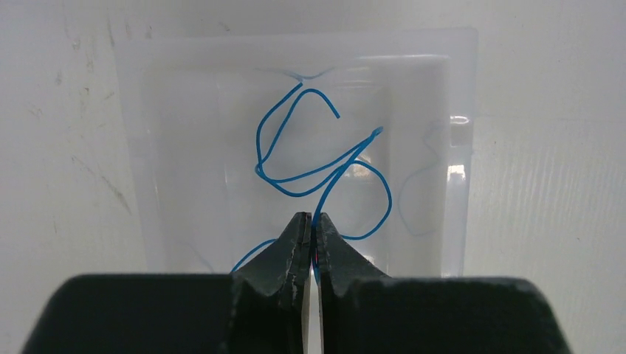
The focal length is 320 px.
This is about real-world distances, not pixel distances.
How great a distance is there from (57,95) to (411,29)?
209mm

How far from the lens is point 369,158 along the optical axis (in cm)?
18.7

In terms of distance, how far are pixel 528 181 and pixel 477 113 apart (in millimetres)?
55

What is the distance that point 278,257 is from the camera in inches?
3.49

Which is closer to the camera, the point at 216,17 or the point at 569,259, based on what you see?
the point at 216,17

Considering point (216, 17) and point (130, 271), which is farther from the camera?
point (130, 271)

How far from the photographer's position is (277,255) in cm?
9.0

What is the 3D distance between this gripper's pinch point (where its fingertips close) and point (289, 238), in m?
0.04

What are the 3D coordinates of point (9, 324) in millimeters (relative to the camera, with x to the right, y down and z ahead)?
(-208, 97, 212)

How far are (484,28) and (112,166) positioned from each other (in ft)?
0.77

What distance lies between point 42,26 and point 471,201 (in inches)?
10.66

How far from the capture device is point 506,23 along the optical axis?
0.18 meters

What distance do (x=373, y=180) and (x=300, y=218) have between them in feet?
0.25

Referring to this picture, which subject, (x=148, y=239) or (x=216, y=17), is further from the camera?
(x=148, y=239)

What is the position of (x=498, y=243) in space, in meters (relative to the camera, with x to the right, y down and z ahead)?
(0.116, 0.040, 0.201)

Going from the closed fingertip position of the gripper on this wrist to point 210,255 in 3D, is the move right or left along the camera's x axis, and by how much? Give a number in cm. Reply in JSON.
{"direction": "left", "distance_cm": 6.6}

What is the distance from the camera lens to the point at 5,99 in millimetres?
183

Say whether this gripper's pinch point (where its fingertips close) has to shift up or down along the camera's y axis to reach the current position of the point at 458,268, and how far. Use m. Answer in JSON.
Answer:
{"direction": "down", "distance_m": 0.038}

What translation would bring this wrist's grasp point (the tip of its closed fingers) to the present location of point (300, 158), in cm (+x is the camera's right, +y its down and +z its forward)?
(-0.8, -3.1, 3.7)

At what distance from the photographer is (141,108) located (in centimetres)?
18.5

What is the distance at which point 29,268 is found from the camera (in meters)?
0.20

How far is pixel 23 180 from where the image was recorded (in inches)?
7.58

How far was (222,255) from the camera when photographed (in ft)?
0.66

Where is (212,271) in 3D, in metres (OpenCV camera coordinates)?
(-0.067, 0.058, 0.203)

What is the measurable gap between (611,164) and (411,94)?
13.3 cm
